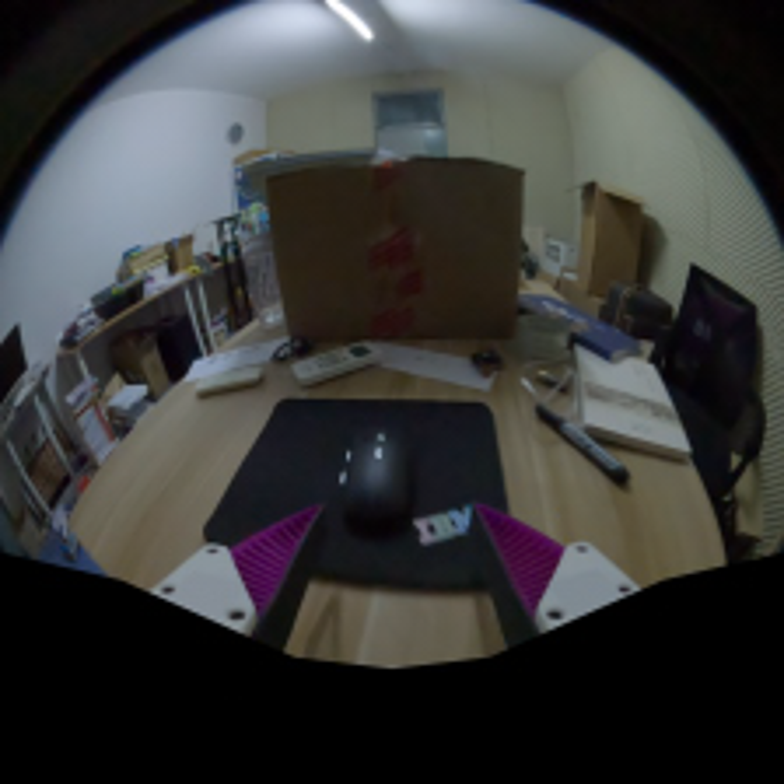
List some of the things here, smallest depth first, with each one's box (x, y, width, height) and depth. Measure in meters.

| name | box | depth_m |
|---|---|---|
| black computer mouse | [346, 427, 67, 109] | 0.240 |
| black mouse pad | [203, 399, 305, 193] | 0.295 |
| black remote control | [536, 402, 94, 81] | 0.298 |
| white book | [574, 346, 116, 112] | 0.321 |
| cardboard box | [266, 158, 259, 182] | 0.441 |
| white paper sheet | [374, 343, 120, 49] | 0.443 |
| blue notebook | [518, 294, 122, 66] | 0.443 |
| white remote control | [290, 343, 92, 42] | 0.456 |
| white paper sheet | [186, 336, 101, 46] | 0.505 |
| cardboard box | [578, 182, 66, 116] | 1.301 |
| cardboard box | [112, 329, 60, 70] | 1.499 |
| cardboard box | [164, 234, 28, 39] | 1.786 |
| cardboard box | [556, 273, 46, 45] | 1.936 |

